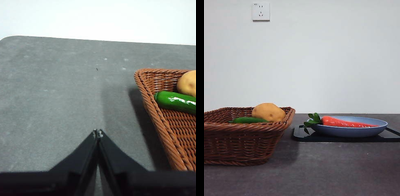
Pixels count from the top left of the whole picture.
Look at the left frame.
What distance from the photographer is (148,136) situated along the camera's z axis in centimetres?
30.1

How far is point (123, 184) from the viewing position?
0.203 feet

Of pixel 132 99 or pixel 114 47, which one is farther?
pixel 114 47

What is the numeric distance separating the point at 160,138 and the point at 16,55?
483 millimetres

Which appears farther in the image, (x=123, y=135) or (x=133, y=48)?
(x=133, y=48)

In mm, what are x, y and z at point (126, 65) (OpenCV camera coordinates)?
(83, -95, 542)

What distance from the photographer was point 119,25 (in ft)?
2.329

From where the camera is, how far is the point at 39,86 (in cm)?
41.0

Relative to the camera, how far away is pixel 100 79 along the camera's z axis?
1.496ft

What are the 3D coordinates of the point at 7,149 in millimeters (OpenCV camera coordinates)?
(-127, 72, 261)

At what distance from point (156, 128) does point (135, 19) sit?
571 mm

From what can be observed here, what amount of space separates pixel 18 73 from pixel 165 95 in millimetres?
339

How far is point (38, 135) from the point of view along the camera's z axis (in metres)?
0.287

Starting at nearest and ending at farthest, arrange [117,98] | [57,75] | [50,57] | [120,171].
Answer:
[120,171], [117,98], [57,75], [50,57]

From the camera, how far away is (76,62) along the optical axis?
535 millimetres

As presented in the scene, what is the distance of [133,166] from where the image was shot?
0.082m

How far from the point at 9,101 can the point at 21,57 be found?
22.5 cm
